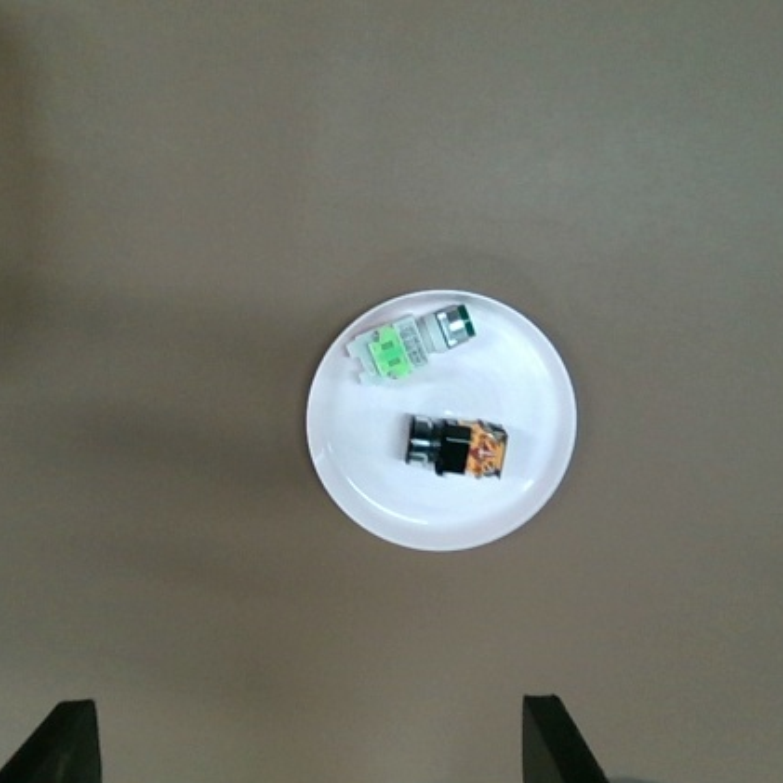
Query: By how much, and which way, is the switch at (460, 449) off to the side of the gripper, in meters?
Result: 0.083 m right, more or less.
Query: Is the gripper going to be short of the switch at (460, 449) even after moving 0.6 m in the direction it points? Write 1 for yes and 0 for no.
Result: 0
